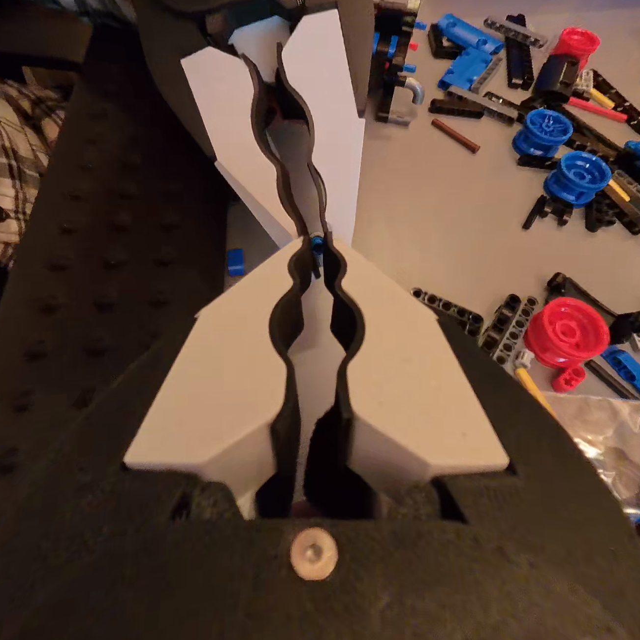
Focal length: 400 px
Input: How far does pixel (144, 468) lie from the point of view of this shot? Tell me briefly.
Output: The photo places pixel (144, 468) at a depth of 0.066 metres.
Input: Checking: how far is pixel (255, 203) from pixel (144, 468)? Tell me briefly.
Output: The distance from pixel (255, 203) to pixel (144, 468) is 0.120 metres.
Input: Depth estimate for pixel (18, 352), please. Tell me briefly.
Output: The depth at pixel (18, 352) is 0.167 metres.
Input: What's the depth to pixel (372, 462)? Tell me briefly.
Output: The distance between the lens and pixel (372, 462) is 0.075 metres.
